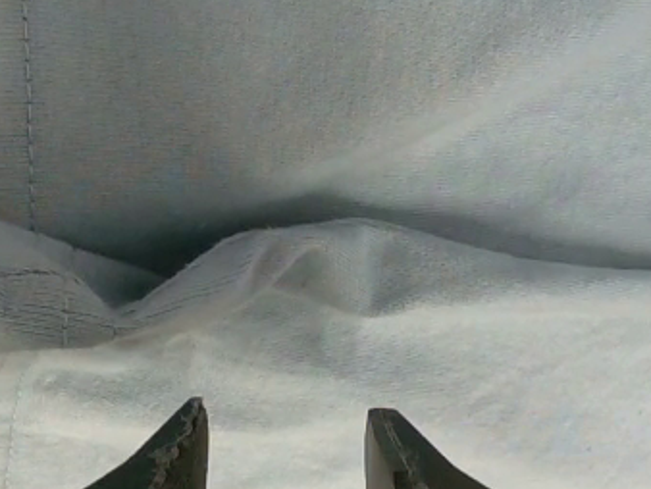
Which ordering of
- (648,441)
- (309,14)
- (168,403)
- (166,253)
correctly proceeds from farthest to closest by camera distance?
(648,441)
(168,403)
(166,253)
(309,14)

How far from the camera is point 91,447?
16.9cm

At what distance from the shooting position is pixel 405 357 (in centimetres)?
17.5

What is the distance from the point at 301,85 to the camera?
0.125 meters

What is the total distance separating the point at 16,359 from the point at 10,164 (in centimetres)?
4.2

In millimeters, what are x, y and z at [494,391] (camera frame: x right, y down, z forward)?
(44, 38, 194)

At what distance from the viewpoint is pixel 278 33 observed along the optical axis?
11.9 centimetres

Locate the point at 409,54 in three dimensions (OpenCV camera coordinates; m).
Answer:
(0.013, -0.030, 0.125)

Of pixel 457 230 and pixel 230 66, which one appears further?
pixel 457 230

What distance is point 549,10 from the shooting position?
0.126 meters

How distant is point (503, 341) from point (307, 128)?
81 mm

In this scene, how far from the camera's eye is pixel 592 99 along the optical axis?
144 mm

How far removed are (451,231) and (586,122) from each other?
3.3 cm

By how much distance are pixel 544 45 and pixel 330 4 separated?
38 millimetres

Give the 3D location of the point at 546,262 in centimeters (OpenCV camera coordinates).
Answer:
(4.8, 0.4, 16.8)

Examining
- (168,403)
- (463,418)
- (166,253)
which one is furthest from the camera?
(463,418)

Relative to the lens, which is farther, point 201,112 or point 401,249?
point 401,249

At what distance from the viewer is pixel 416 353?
0.176 m

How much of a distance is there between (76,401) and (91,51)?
0.077m

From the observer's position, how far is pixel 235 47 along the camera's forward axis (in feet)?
0.391

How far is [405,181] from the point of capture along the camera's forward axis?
0.146 m

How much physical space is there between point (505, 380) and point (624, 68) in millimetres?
84

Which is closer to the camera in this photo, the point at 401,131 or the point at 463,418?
the point at 401,131
